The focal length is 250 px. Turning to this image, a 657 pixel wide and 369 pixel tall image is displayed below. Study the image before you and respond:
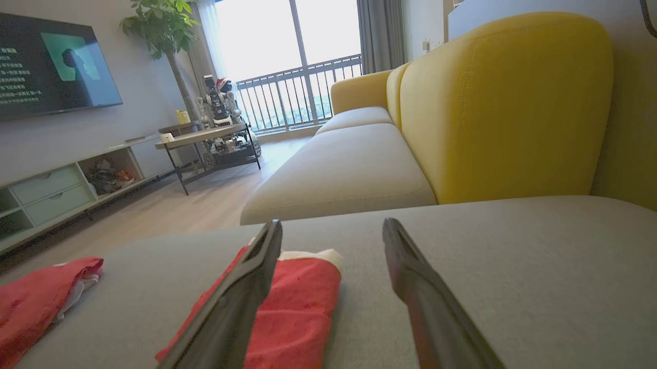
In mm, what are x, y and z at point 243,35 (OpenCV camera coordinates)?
(-1293, -2586, 3798)

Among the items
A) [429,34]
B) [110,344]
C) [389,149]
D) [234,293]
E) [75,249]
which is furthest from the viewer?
[429,34]

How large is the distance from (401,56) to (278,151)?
2046 mm

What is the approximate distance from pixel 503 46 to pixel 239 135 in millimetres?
3235

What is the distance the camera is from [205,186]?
7.774 ft

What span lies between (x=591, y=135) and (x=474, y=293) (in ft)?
1.602

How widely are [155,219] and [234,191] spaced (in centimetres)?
58.6

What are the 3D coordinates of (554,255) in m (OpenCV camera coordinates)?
(0.271, 0.061, 0.296)

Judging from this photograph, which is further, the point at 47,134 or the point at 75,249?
the point at 47,134

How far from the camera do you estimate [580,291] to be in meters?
0.244

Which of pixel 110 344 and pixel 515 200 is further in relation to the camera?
pixel 515 200

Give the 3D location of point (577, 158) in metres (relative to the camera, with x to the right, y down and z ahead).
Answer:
(0.516, -0.096, 0.506)

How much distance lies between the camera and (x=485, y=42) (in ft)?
1.566

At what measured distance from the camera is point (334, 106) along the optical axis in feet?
9.574

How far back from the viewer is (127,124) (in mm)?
2673

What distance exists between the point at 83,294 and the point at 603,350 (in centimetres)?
67.1

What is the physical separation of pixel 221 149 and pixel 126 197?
1130mm

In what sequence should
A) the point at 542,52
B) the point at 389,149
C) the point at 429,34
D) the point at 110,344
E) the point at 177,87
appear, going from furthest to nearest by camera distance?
the point at 177,87, the point at 429,34, the point at 389,149, the point at 542,52, the point at 110,344

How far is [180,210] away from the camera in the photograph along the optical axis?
1.884 meters

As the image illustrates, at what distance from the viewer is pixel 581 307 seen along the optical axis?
229 millimetres

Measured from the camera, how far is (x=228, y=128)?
226.6 cm

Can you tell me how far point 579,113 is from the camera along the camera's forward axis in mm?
469

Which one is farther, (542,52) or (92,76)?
(92,76)
